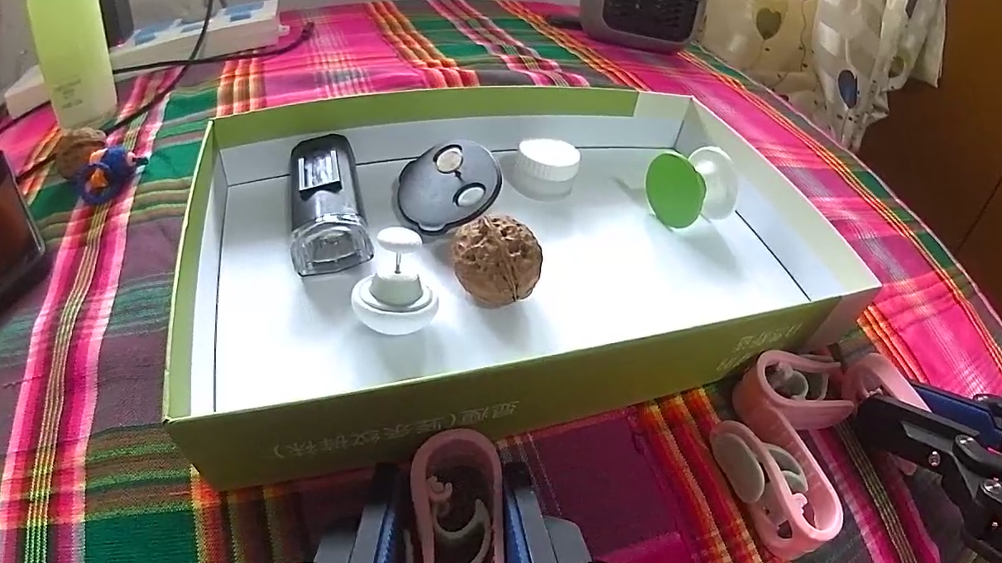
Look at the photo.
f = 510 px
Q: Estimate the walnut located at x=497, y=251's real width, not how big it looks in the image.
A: 3 cm
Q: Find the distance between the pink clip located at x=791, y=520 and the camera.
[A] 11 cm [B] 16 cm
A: [A] 11 cm
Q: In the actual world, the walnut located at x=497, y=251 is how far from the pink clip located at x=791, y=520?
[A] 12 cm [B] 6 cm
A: [A] 12 cm
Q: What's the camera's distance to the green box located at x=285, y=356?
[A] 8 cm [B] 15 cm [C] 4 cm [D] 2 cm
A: [B] 15 cm
